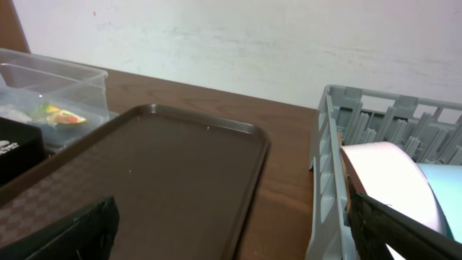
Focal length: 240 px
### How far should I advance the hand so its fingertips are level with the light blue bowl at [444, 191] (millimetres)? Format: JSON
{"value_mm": 85}

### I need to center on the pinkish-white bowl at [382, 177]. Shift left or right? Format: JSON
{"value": "right"}

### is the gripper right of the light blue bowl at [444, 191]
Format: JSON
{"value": false}

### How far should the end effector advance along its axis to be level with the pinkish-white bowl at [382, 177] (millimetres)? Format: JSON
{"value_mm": 97}

